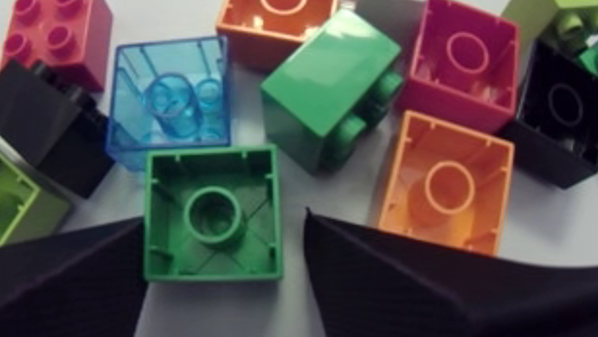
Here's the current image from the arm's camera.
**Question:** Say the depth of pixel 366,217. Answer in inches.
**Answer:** 4.8 in

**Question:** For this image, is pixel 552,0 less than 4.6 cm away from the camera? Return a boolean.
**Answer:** false

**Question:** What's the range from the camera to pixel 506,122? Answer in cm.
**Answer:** 11.1 cm

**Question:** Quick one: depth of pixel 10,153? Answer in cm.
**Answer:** 12.2 cm

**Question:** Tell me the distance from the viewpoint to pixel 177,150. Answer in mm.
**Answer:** 101 mm

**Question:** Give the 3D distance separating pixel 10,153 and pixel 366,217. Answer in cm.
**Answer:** 11.5 cm

